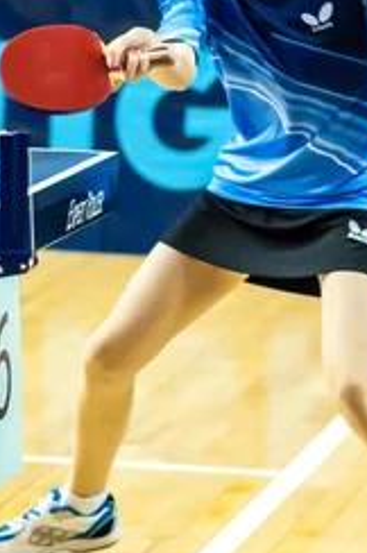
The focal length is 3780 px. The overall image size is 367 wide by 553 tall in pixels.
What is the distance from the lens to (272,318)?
12080mm

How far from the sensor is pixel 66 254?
13.6 meters

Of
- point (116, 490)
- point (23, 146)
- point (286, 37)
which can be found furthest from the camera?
point (116, 490)

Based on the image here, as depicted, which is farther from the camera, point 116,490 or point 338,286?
point 116,490

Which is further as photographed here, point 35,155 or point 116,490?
point 116,490

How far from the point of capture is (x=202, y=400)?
10.5m

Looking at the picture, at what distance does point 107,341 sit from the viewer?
7687mm

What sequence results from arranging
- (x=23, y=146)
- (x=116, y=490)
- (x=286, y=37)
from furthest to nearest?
(x=116, y=490)
(x=286, y=37)
(x=23, y=146)

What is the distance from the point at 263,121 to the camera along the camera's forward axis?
24.1 feet

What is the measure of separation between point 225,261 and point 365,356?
426mm

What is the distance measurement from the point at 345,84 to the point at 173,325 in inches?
26.7

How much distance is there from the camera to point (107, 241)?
13521mm

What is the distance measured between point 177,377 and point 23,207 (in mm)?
4802

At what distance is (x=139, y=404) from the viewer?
10.4 m

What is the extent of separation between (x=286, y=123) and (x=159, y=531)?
5.42 feet

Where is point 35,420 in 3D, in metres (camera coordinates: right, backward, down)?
(-0.40, -10.16, 0.39)

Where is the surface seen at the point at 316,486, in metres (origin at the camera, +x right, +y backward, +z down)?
(0.32, -9.20, 0.51)

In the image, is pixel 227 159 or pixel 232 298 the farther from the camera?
pixel 232 298

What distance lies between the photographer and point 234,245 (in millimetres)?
7410

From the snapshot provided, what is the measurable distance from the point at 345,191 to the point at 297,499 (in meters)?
1.87

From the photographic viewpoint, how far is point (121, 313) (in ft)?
25.1

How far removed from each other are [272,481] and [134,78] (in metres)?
3.20

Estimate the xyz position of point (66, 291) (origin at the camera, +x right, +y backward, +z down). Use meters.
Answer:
(-0.39, -12.59, 0.05)
